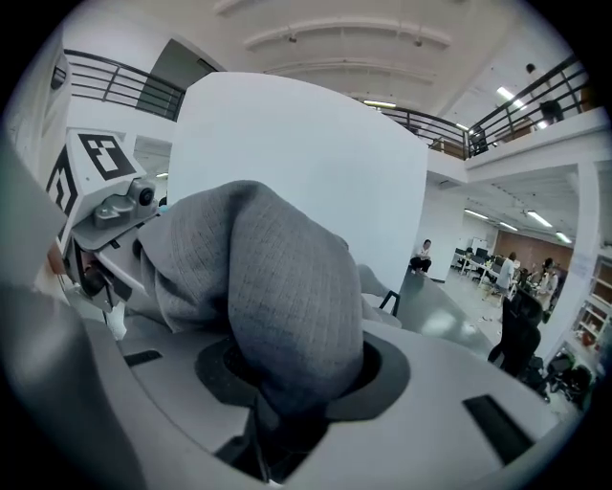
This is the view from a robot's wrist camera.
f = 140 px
What's the camera depth reading for the surface at (x=349, y=139)?
Answer:
1.059 metres
Quick check: how far is the surface at (x=267, y=141) from the surface at (x=383, y=204)?
Answer:
1.151 metres
Camera-to-surface at (x=257, y=124) range?
Answer:
1.015 metres
If I'm looking through this camera, how far away is the surface at (x=383, y=204)?
Answer:
1.160 metres
